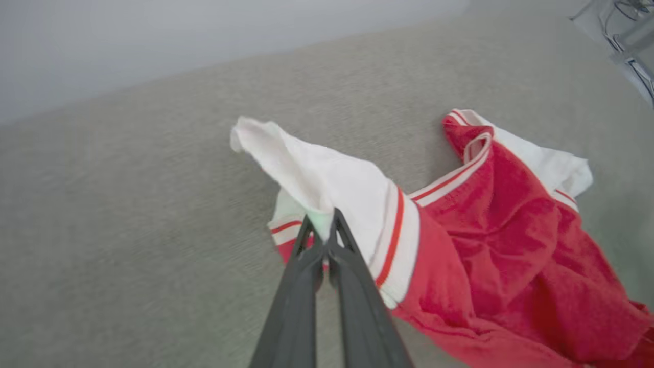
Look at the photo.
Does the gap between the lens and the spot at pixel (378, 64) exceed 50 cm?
No
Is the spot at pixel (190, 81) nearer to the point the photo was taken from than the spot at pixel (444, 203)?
No
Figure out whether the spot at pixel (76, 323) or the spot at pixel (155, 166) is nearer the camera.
spot at pixel (76, 323)
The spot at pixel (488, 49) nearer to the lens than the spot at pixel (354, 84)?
No
